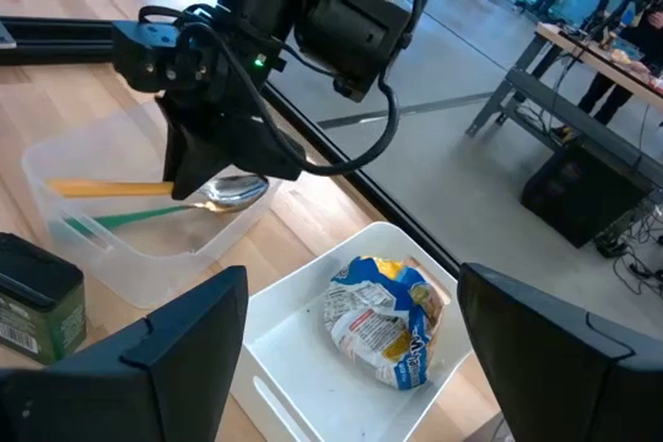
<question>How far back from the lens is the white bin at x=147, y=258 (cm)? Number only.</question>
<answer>28.3</answer>
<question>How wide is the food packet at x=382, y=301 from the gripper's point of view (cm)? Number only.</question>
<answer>8.8</answer>
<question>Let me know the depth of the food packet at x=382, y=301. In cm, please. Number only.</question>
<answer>30.6</answer>
